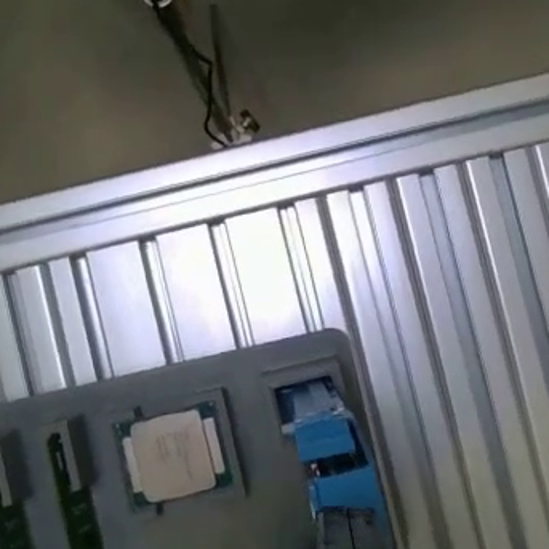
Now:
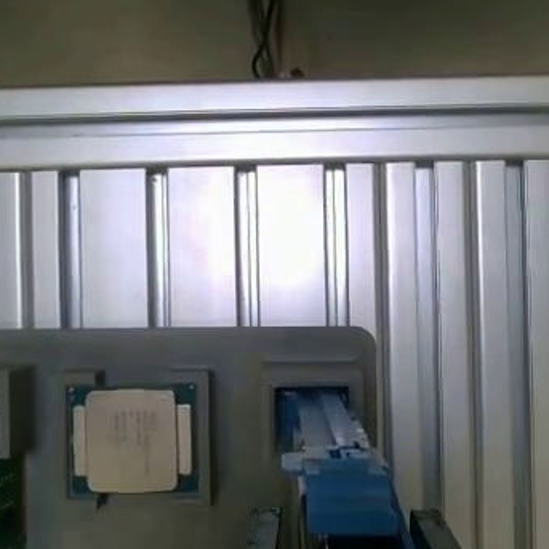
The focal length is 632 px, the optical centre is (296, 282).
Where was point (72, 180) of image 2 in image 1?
[81, 261]
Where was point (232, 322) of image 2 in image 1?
[232, 346]
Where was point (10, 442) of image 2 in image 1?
[79, 477]
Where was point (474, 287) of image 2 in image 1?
[416, 277]
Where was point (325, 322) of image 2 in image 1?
[305, 330]
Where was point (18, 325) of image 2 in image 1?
[63, 385]
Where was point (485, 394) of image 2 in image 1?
[443, 359]
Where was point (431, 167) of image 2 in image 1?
[362, 190]
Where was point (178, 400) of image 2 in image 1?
[203, 416]
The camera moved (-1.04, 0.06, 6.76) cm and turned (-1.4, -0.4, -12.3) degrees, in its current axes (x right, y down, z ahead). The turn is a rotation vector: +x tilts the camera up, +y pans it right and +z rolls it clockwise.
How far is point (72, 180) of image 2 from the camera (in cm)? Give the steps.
In image 1: (81, 261)
Lens distortion: small
With the camera's turn undone = (81, 261) rotated by (1.4, 0.4, 12.3) degrees = (97, 201)
Shift in x = 97 − 72 = 25 px
Pixels from centre = 97 − 296 = -199 px
Depth = (focal length × move right − pixels from centre × move ahead) ÷ shift = (632 × (-1.04) − (-199) × 6.76) ÷ 25 = (-657.28 − (-1345.24)) ÷ 25 = 687.96 ÷ 25 = 27.5 cm
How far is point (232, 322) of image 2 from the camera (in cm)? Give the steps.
In image 1: (232, 346)
Lens distortion: small
With the camera's turn undone = (232, 346) rotated by (1.4, 0.4, 12.3) degrees = (226, 316)
Shift in x = 226 − 232 = -6 px, too small to triangulate
Depth by eye ≈ 27.7 cm
